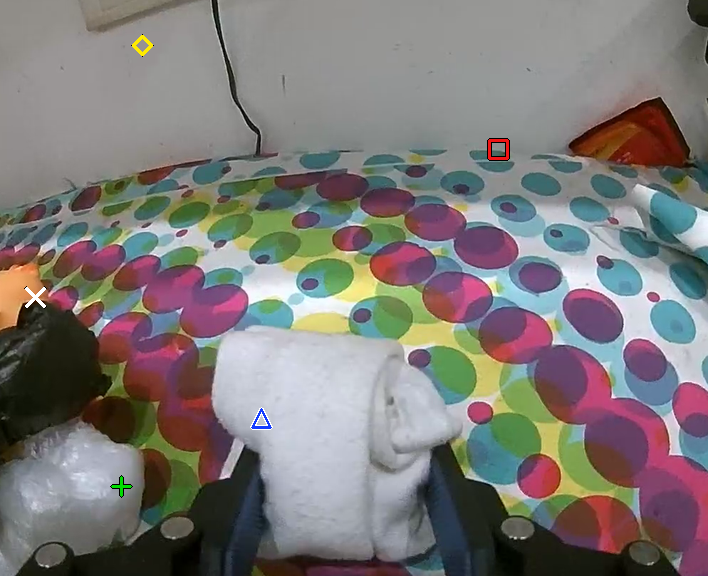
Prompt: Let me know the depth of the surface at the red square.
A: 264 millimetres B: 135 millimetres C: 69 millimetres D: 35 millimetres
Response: A

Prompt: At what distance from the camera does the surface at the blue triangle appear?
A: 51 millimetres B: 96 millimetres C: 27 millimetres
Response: B

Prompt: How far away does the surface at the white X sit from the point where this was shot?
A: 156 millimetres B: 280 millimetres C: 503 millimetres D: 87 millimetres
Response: A

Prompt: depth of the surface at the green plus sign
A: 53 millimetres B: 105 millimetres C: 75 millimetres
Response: B

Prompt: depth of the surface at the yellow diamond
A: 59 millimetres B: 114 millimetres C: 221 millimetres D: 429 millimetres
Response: C

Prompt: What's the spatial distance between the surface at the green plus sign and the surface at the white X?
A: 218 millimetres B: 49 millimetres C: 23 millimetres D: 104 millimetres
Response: D

